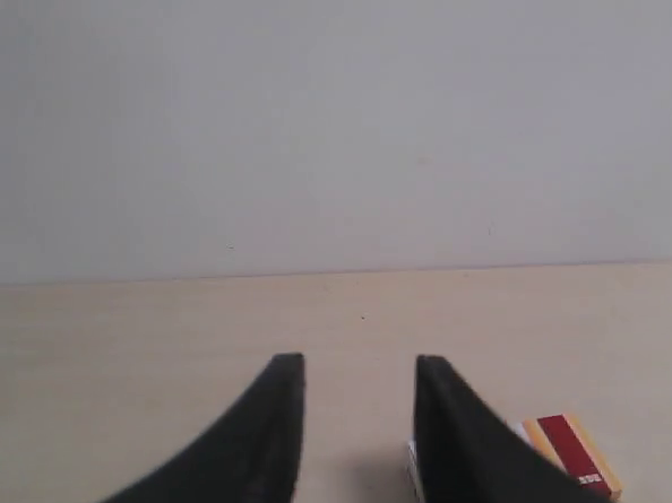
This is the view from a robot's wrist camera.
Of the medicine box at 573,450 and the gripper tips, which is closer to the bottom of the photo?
The medicine box at 573,450.
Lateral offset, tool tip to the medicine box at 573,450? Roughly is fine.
5 in to the right.
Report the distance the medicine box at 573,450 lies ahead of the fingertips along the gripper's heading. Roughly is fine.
About 8 in.
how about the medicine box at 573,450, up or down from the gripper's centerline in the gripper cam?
Down.
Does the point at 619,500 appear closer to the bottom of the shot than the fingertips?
Yes.
